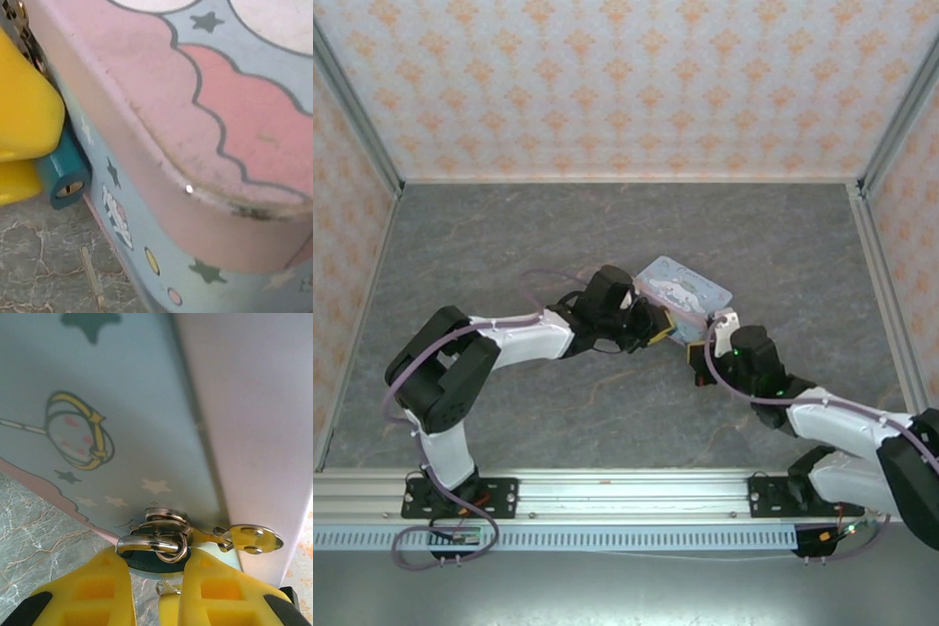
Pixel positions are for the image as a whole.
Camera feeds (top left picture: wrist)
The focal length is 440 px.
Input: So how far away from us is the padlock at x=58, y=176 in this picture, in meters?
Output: 0.103 m.
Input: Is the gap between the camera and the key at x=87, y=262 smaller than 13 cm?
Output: No.
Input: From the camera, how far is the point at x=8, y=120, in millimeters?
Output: 93 mm.
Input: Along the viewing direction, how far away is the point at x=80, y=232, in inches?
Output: 7.2 in.
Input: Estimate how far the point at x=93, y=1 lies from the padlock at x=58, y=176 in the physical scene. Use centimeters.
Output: 4.1 cm.
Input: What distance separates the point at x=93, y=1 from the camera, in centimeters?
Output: 9.0 cm.
